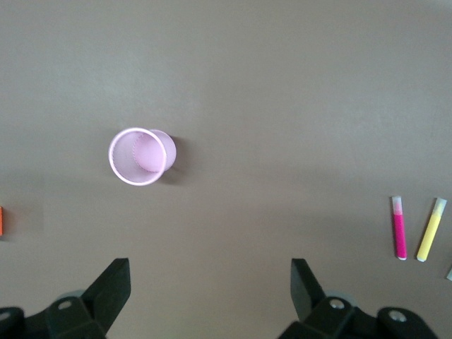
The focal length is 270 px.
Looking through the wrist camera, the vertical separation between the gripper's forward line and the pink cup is 6.7 centimeters up.
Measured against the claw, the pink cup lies left.
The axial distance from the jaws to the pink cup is 35.9 centimeters.
